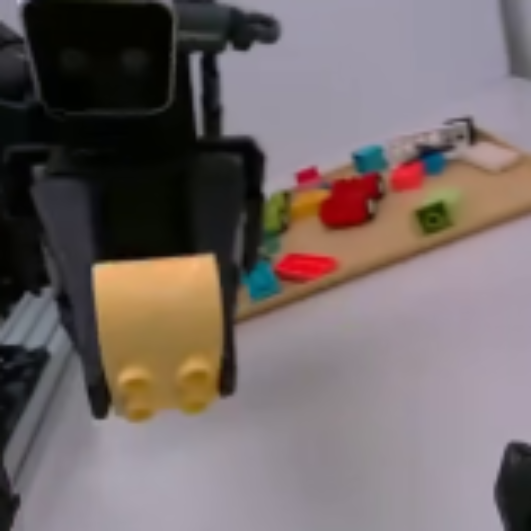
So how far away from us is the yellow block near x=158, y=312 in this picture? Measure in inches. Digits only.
4.8
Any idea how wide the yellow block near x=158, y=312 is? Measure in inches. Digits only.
1.2
